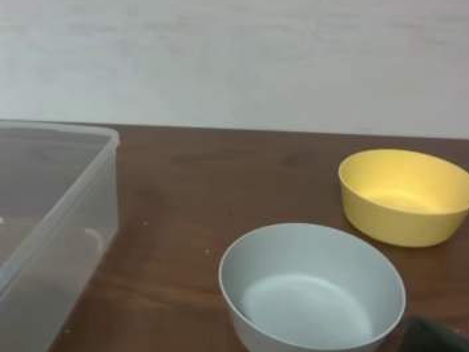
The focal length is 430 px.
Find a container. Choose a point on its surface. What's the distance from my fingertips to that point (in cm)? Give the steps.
Where the fingertips would meet: pixel (186, 346), depth ≈ 9.5 cm
Container: pixel (311, 283), depth ≈ 34.5 cm
Forward = object depth - fingertip depth = 34.5 - 9.5 = 25.0 cm
Right of the fingertips ≈ 10.0 cm
Down from the fingertips ≈ 4.2 cm
Straight-line distance = sqrt(forward^2 + right^2 + down^2) = sqrt(25.0^2 + 10.0^2 + 4.2^2) = 27.3 cm
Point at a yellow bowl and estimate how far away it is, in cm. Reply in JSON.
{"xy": [411, 194], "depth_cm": 44.3}
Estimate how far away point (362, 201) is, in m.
0.377
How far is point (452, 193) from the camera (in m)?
0.404
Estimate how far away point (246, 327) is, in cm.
26.6
